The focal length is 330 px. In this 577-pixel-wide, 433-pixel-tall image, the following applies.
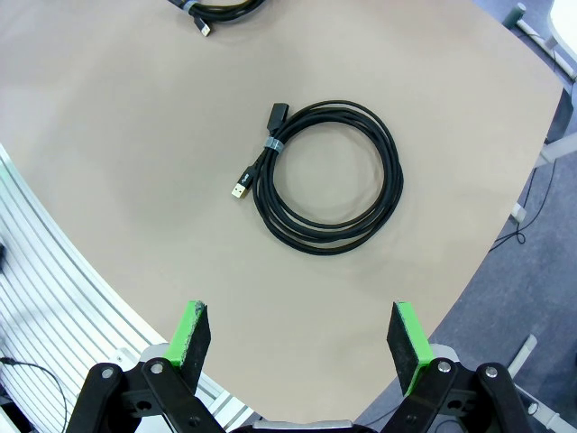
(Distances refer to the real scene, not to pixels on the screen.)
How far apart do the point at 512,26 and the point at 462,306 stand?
146.7 centimetres

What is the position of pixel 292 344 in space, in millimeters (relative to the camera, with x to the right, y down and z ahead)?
(4, 126, 328)

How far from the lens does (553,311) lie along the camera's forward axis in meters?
1.090

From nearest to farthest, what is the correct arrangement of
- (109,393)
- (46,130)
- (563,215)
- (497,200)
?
(109,393) < (497,200) < (46,130) < (563,215)

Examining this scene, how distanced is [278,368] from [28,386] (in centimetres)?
64.5

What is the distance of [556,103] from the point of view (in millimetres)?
319

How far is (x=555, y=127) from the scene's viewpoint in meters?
0.748

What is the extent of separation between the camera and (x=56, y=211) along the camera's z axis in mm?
356

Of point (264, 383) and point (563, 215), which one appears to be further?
point (563, 215)

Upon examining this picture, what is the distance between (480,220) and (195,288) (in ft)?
1.065

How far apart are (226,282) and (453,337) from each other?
3.729 feet

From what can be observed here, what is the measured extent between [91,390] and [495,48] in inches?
19.96

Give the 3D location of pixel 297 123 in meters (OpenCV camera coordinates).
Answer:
(0.009, -0.105, 0.327)

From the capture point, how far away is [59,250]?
1.669 ft

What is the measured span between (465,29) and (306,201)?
320 mm

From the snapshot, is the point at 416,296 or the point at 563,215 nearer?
the point at 416,296

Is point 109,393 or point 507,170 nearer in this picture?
point 109,393

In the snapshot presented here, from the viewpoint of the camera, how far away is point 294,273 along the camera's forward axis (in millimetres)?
332

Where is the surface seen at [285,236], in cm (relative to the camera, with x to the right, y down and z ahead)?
(-0.4, 1.2, 32.7)

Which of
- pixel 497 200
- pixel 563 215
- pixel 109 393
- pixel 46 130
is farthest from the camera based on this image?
pixel 563 215

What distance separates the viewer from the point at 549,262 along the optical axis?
1.103 meters

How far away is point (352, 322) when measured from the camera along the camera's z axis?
0.325 metres

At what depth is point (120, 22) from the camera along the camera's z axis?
0.367 m
